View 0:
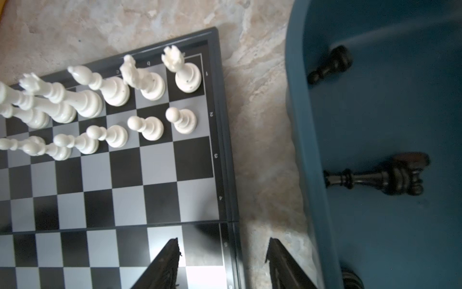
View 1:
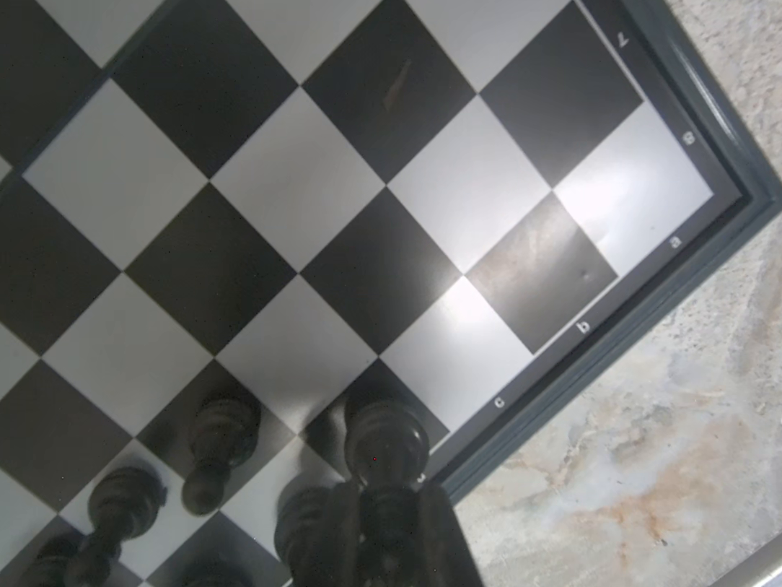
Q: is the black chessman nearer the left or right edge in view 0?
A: right
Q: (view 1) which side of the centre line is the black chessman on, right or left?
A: left
